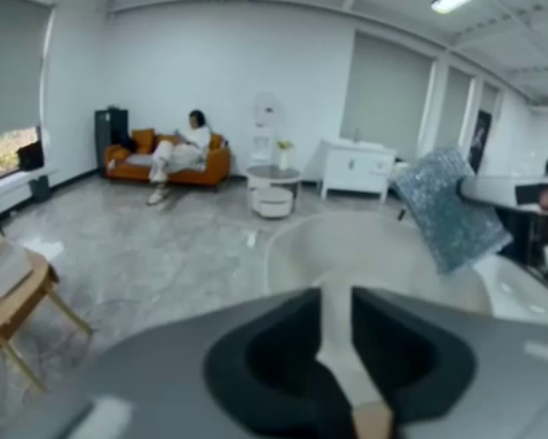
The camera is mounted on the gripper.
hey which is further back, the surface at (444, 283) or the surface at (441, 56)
The surface at (441, 56) is the farther one.

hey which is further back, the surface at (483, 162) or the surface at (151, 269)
The surface at (483, 162) is the farther one.

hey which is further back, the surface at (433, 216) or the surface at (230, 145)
The surface at (230, 145) is the farther one.

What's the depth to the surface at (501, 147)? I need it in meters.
Roughly 2.18 meters from the viewpoint.

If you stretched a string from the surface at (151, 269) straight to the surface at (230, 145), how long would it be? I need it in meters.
Around 1.99 meters.

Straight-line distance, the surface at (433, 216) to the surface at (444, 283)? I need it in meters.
Approximately 0.16 meters.

